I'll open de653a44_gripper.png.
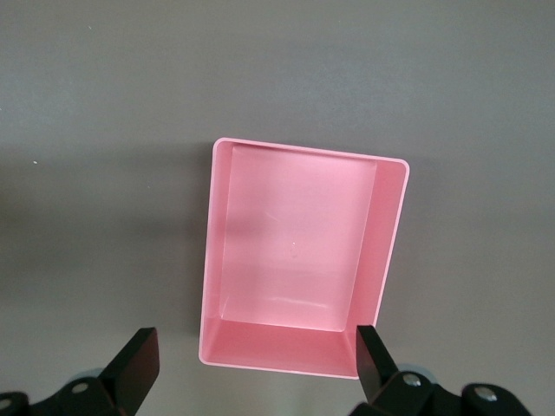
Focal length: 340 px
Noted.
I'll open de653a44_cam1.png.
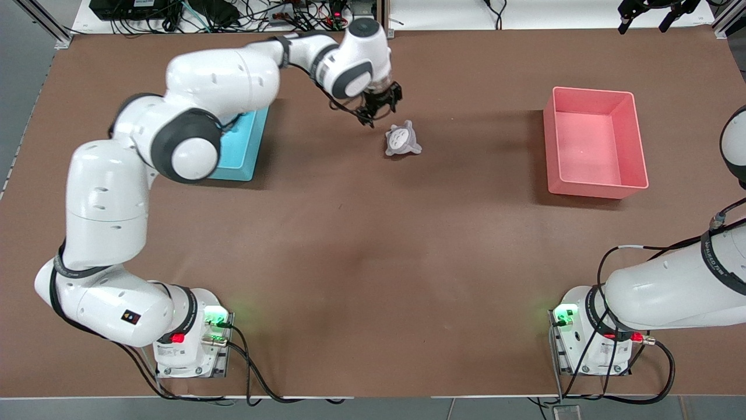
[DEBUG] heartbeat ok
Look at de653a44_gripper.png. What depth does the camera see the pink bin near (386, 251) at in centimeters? 44.0 cm
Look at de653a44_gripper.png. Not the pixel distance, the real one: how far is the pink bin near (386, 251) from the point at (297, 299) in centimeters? 18.9 cm
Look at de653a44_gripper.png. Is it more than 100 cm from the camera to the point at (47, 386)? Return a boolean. false
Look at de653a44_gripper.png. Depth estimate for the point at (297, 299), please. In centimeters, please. 56.0 cm
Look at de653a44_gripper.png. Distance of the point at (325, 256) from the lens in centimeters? 54.0 cm
